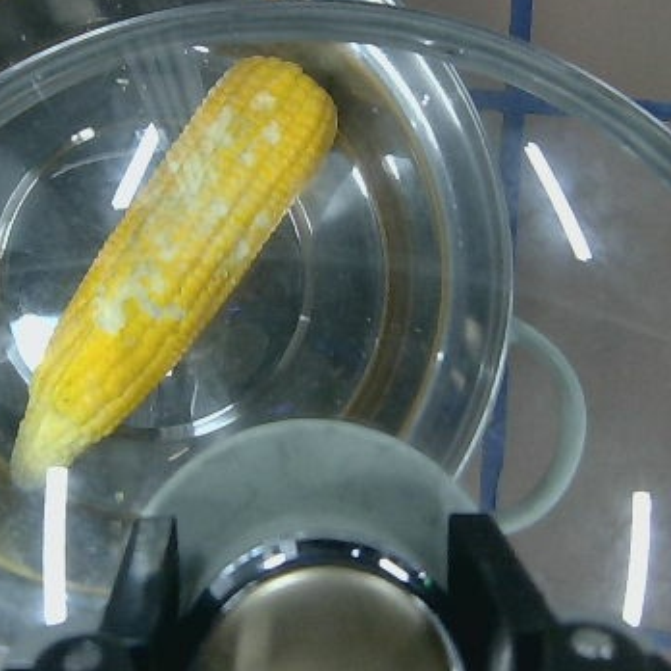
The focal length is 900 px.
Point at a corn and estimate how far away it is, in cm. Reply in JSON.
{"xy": [176, 263], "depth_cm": 31.7}
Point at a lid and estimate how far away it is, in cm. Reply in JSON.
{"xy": [666, 417], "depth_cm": 41.4}
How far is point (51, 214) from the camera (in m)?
0.339
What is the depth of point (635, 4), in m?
0.425
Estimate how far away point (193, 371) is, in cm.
37.3
